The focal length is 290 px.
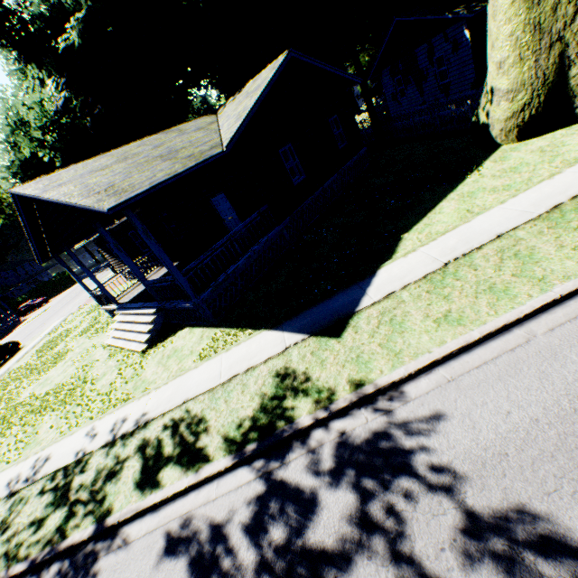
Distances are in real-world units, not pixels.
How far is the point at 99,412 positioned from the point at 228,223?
902 centimetres

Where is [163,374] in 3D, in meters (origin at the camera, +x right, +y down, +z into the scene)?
(-3.74, 2.54, 8.59)

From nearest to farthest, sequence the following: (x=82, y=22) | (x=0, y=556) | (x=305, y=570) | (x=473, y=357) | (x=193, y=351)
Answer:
(x=305, y=570), (x=473, y=357), (x=0, y=556), (x=193, y=351), (x=82, y=22)

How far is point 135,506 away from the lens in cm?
496

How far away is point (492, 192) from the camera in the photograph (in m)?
8.17

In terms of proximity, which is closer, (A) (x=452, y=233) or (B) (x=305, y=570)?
(B) (x=305, y=570)

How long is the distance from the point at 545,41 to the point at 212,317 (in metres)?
13.2

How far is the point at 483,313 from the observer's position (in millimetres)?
4809

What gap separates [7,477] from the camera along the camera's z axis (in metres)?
7.76

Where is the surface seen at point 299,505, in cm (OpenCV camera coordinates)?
(14, 287, 384)

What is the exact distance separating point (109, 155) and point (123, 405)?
9.60 meters

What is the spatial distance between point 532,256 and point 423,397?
351 centimetres

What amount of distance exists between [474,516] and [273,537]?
2.37 metres

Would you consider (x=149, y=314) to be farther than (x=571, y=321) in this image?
Yes

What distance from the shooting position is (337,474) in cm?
393

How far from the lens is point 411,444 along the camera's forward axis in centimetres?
379

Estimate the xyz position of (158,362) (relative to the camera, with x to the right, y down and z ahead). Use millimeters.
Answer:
(-4240, 2392, 9391)

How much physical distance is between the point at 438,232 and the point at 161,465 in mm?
8398

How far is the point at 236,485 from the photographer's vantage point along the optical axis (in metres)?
4.52

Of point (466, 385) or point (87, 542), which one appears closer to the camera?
point (466, 385)

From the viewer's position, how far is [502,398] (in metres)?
3.73

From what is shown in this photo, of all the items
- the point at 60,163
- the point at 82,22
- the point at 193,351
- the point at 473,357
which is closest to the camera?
the point at 473,357

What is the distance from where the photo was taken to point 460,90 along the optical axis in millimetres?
17484
